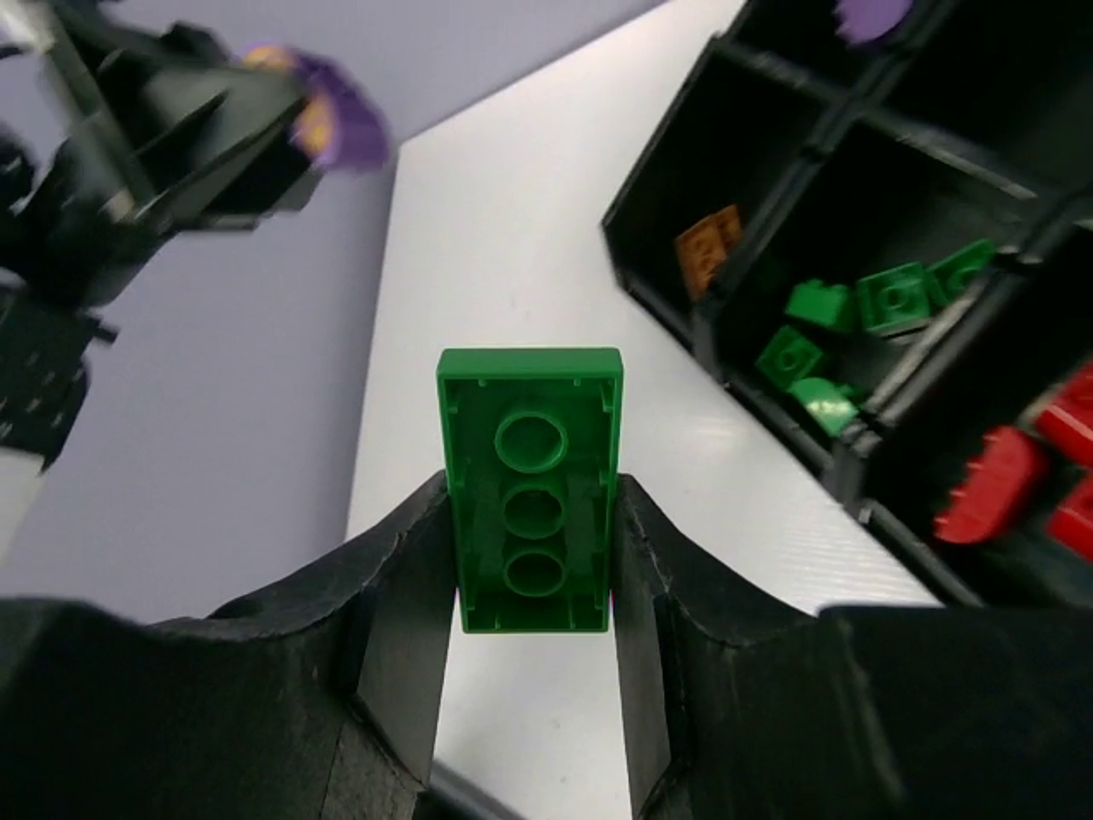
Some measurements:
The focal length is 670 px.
- For a 1.4 centimetres opening, is the plain green lego at (533, 414) narrow enough?
- No.
- Seen from the camera, which is farther off, the black plastic divided tray at (940, 137) or the plain green lego at (533, 414)?
- The black plastic divided tray.
- distance from the plain green lego at (533, 414) to the black plastic divided tray at (940, 137) in cm?
- About 30.0 centimetres.
